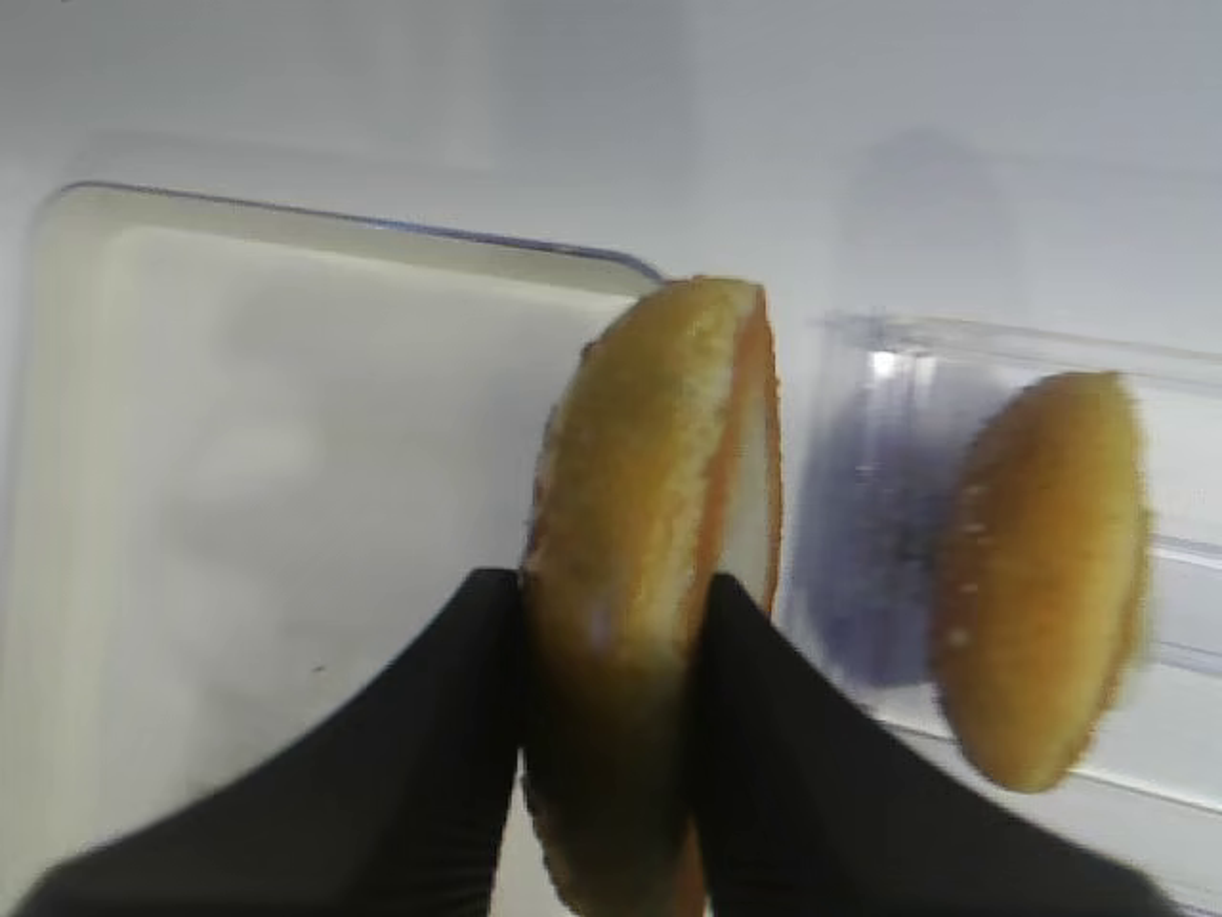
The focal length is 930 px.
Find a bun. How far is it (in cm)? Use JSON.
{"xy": [1045, 539], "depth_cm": 17.5}
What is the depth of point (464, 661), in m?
0.09
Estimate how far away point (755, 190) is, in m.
0.28
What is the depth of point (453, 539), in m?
0.32
